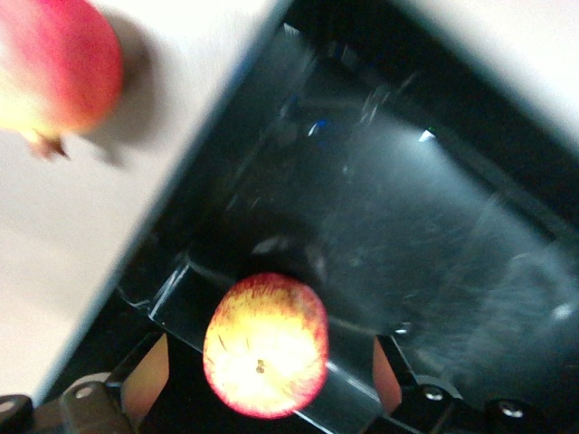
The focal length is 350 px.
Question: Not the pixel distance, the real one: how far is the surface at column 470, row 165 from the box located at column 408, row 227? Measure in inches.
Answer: They're about 2.0 in apart.

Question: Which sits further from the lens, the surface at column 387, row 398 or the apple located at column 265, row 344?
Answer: The farther one is the apple located at column 265, row 344.

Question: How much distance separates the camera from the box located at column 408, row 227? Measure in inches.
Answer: Somewhere near 8.5 in.

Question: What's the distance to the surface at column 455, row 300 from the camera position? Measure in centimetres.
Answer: Approximately 22.7 cm.

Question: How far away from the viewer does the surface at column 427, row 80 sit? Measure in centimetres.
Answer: It's 15.3 cm away.

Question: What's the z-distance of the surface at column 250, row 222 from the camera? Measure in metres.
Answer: That's 0.224 m.

